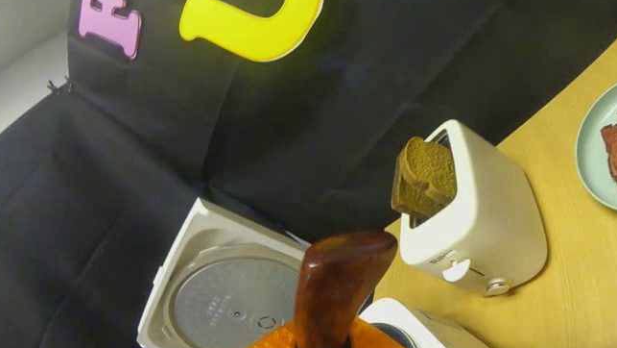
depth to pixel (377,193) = 0.75 meters.
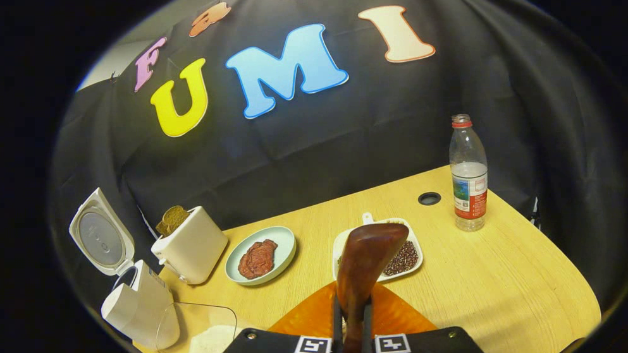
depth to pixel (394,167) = 0.59 meters.
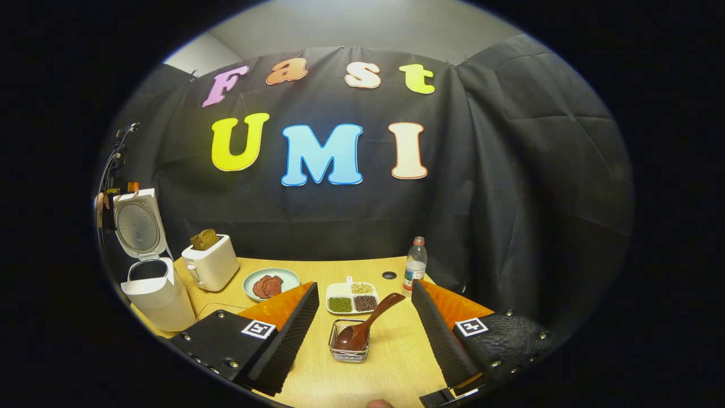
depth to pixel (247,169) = 0.68 meters.
